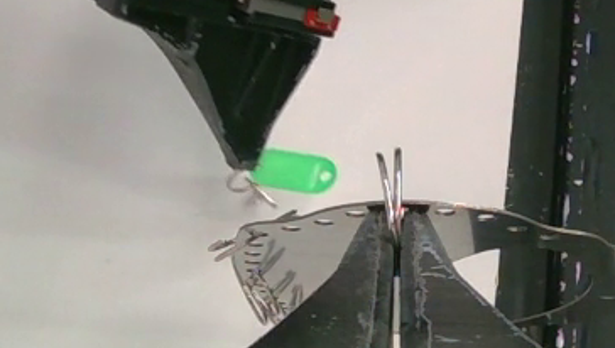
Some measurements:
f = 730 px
Seen from the camera, point (367, 134) lies at a depth of 46 cm.
The Euclidean distance from point (222, 340) to point (441, 333) measures 35 cm.
Of point (56, 34) and point (330, 198), the one farther from the camera is point (56, 34).
In this image, the depth of point (441, 333) is roughly 9 cm.
As the crow flies, point (56, 34) to point (10, 48) is 3 cm.
